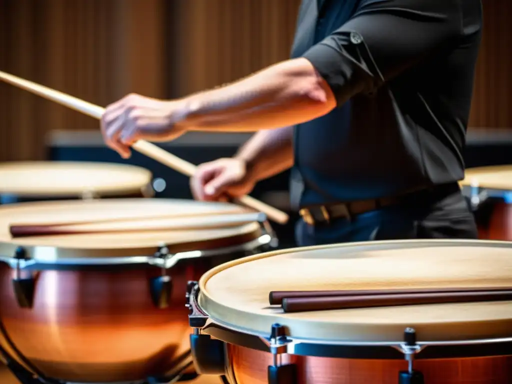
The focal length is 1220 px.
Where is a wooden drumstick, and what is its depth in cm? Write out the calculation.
Position in the image: (139, 225)
Edges: (12, 231), (264, 218)
Apparent size = √((264 − 12)² + (231 − 218)²) = 252 px
Real size ≈ 42.9 cm
Depth = focal length × real size / apparent size = 1220 × 42.9 / 252 = 207.7 cm
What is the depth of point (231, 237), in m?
2.02
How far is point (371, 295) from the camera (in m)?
1.49
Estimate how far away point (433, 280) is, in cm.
160.1
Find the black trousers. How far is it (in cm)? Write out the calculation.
Position in the image: (400, 220)
Edges: (295, 237), (469, 209)
Apparent size = √((469 − 295)² + (237 − 209)²) = 176 px
Real size ≈ 28.3 cm
Depth = focal length × real size / apparent size = 1220 × 28.3 / 176 = 196.2 cm
